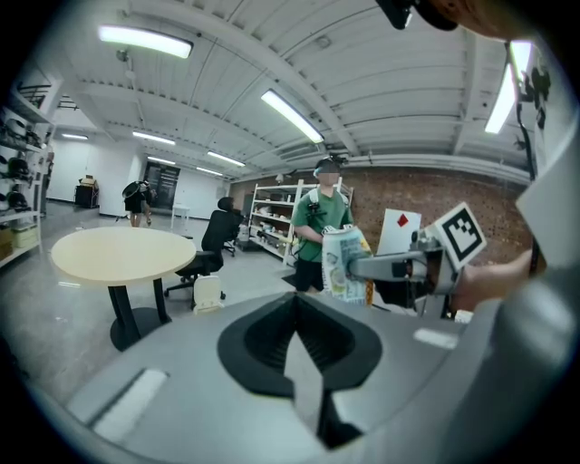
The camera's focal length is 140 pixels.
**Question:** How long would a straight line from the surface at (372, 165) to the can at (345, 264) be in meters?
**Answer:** 2.8 m

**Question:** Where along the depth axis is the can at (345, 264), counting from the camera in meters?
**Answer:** 0.2 m

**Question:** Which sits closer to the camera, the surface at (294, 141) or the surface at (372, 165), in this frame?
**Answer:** the surface at (372, 165)

